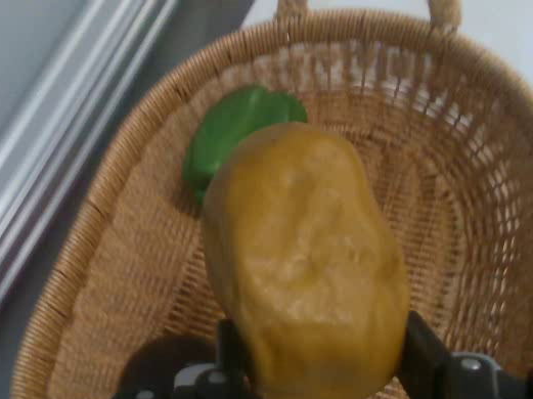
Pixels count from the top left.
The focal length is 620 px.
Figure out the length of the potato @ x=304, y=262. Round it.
8 centimeters.
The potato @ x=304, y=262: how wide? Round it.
5 centimeters.
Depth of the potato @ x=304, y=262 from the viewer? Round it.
16 centimeters.
